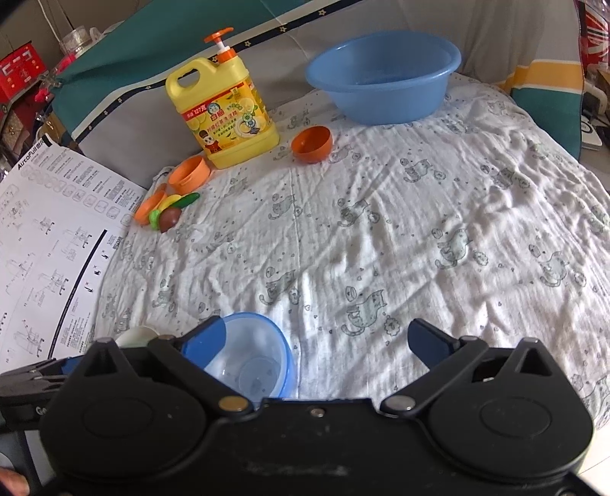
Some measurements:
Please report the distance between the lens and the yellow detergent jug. I'd say 45.1 centimetres.
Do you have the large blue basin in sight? Yes
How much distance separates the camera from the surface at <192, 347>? Estimated at 10.0 centimetres.
